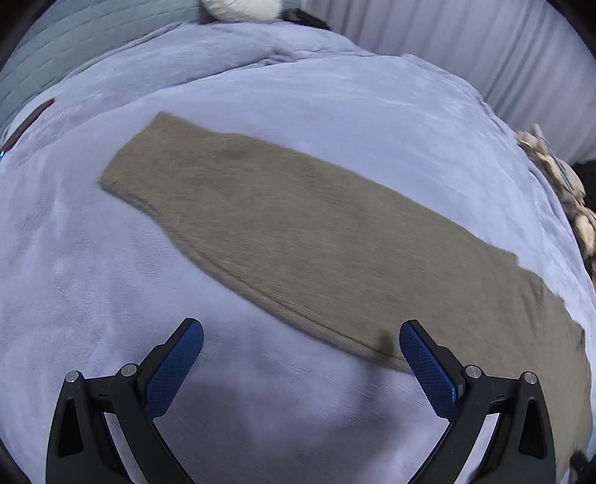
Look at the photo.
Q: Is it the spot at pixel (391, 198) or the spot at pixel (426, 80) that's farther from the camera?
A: the spot at pixel (426, 80)
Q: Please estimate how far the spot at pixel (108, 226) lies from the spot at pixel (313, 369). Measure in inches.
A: 6.0 in
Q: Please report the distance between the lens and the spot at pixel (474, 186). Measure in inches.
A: 9.0 in
